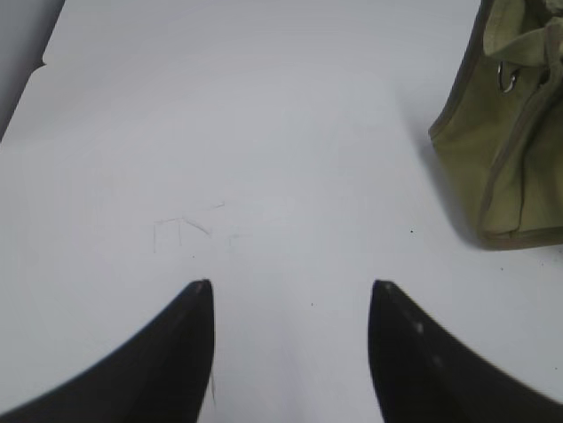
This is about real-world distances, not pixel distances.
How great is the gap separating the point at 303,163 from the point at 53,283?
278 millimetres

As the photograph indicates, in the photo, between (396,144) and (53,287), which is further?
(396,144)

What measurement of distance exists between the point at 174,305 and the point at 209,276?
0.312m

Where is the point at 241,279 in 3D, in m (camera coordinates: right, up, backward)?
(-0.036, -0.062, -0.404)

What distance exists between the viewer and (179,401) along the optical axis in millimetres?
91

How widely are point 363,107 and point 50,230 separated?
385mm

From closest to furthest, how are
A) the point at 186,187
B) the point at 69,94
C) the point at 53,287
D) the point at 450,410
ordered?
1. the point at 450,410
2. the point at 53,287
3. the point at 186,187
4. the point at 69,94

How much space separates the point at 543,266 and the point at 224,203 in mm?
306

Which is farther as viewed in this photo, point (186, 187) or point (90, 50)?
point (90, 50)

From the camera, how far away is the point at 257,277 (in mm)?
404

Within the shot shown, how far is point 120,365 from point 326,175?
1.356 feet

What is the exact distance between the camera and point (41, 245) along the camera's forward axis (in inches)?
17.46

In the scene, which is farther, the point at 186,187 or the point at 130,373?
the point at 186,187

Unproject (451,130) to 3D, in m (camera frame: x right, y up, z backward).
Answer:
(0.172, 0.082, -0.441)

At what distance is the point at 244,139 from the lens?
0.523 meters

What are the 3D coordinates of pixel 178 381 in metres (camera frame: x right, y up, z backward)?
(-0.021, -0.034, -0.089)

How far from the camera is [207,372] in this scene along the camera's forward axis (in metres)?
0.116

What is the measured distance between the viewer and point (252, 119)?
547mm

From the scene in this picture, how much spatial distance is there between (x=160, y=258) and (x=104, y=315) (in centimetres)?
6.9

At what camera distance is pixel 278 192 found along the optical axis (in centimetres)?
46.7

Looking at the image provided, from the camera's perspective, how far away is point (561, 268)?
1.278 ft

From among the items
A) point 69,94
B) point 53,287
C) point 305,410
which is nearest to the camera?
point 305,410

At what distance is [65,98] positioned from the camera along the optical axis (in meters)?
0.601
